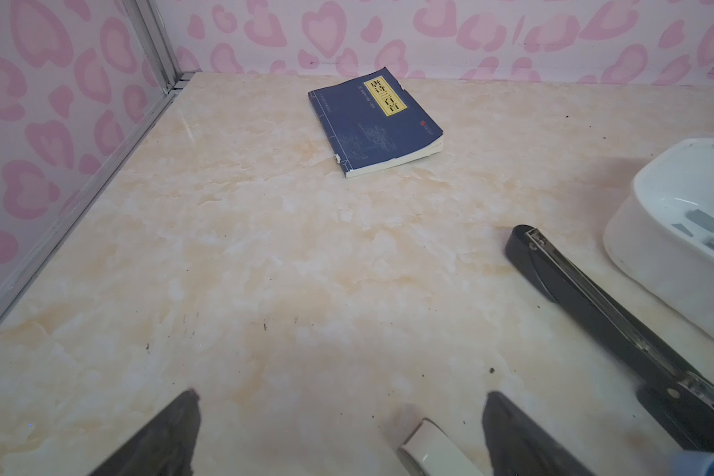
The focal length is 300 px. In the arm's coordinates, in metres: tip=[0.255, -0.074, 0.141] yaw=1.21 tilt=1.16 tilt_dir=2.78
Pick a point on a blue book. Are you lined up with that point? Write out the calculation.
Blue book: at (382, 132)
Spot straight below the gripper: (334, 459)
Offset right in the image ≈ 0.063 m
Offset up in the image ≈ 0.327 m
Image right, in the arm's axes = (cos(yaw), sin(yaw)) = (cos(1.21), sin(1.21)) = (0.353, 0.936)
Image up, in the arm's axes = (-sin(yaw), cos(yaw)) = (-0.936, 0.353)
Move = offset right * image right + offset up * image up = 0.063 * (0.353, 0.936) + 0.327 * (-0.936, 0.353) = (-0.284, 0.174) m
Goal = tip + move = (0.255, -0.074) + (-0.284, 0.174) = (-0.029, 0.100) m
Length of the move = sqrt((-0.284)^2 + 0.174^2) = 0.333 m
Lined up (within 0.02 m)? 0.333 >= 0.02, so no
